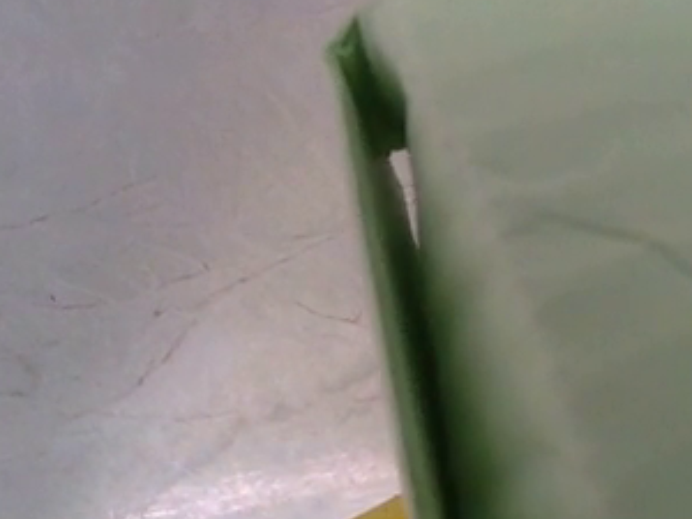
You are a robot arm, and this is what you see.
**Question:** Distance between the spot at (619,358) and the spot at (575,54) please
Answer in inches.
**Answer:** about 1.1 in

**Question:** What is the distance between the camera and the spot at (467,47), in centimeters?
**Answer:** about 7.7 cm

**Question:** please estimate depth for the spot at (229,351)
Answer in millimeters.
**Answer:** about 242 mm

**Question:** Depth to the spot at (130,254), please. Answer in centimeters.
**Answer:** about 23.4 cm

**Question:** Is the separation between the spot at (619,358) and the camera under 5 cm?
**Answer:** nope

